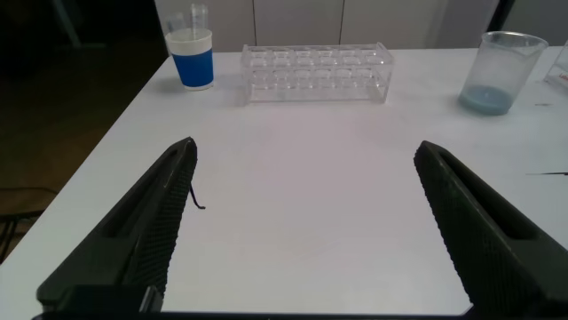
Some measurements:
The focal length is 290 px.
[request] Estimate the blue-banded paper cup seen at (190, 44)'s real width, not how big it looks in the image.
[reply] 6 centimetres.
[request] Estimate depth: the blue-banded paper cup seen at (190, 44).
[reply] 47 centimetres.
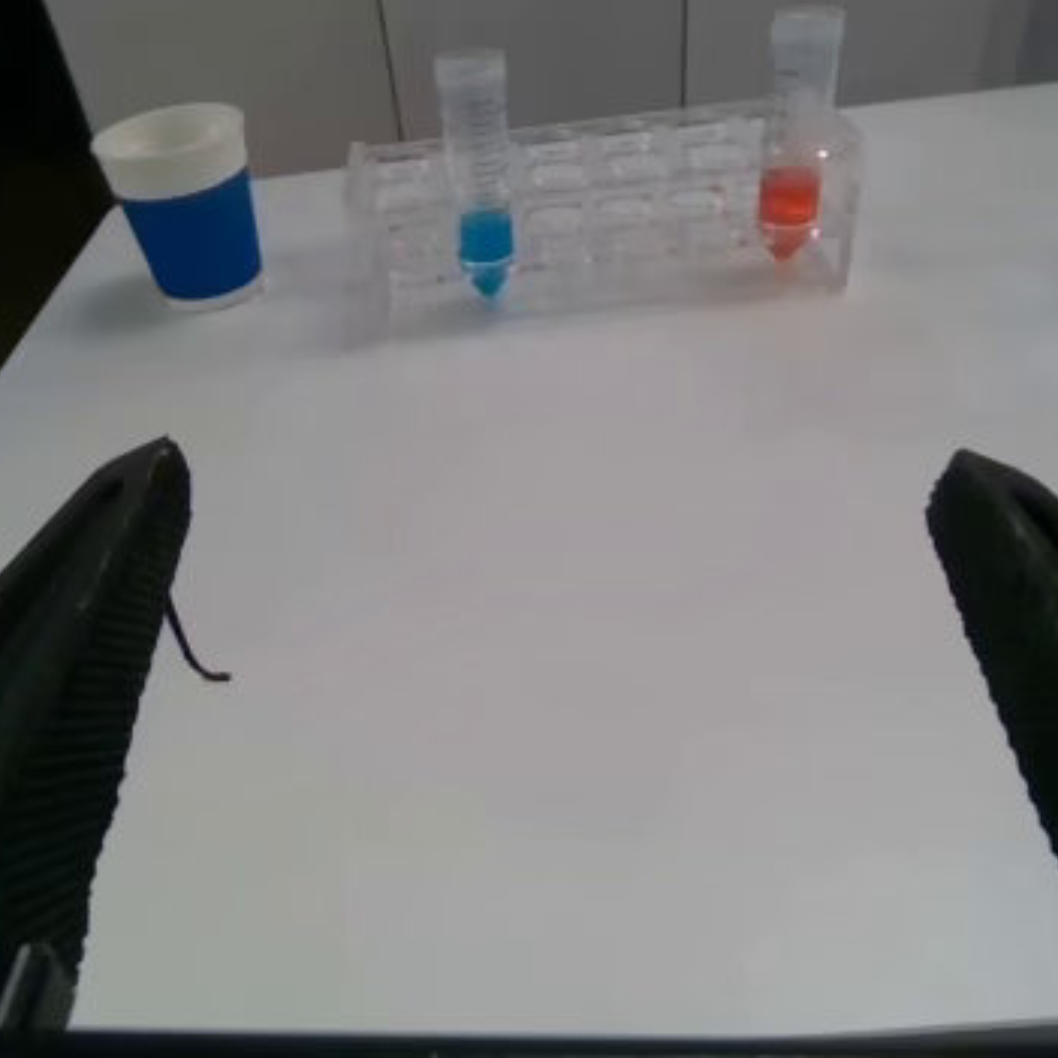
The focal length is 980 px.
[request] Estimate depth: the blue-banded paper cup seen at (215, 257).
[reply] 52 centimetres.
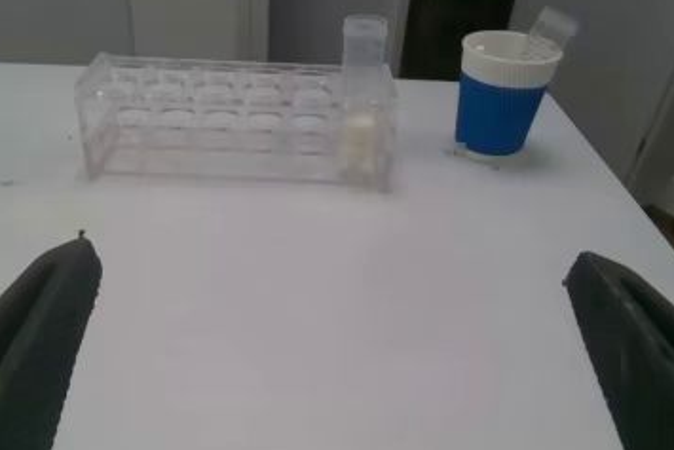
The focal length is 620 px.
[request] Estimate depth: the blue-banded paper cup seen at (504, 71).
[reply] 47 centimetres.
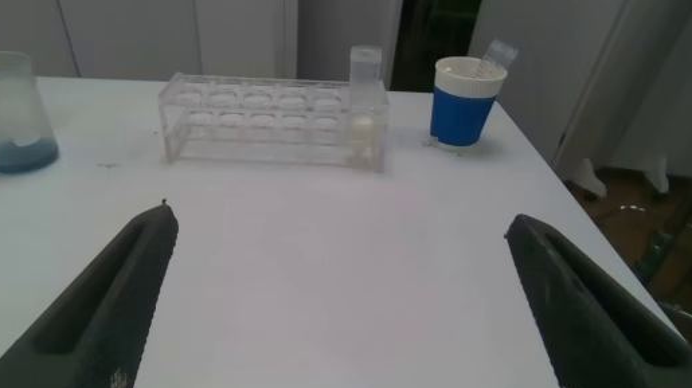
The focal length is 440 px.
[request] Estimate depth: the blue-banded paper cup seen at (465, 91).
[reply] 47 centimetres.
